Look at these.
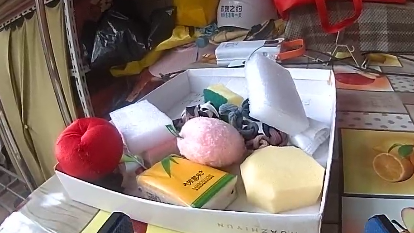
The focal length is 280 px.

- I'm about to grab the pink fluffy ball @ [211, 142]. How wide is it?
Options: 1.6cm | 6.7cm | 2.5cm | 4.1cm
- 4.1cm
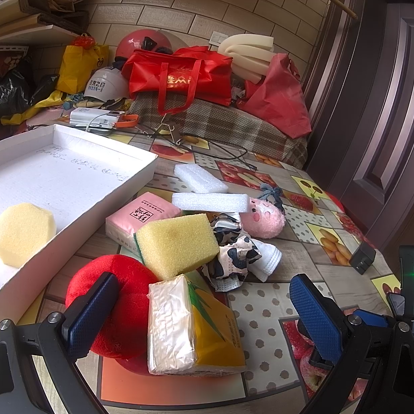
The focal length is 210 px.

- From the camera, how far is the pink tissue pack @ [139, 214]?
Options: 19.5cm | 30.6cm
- 19.5cm
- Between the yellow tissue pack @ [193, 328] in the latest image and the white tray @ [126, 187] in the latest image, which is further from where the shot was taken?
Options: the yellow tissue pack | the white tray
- the white tray
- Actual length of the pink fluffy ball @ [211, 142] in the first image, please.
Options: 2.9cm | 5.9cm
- 5.9cm
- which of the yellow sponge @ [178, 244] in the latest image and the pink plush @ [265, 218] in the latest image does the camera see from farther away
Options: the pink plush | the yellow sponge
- the pink plush
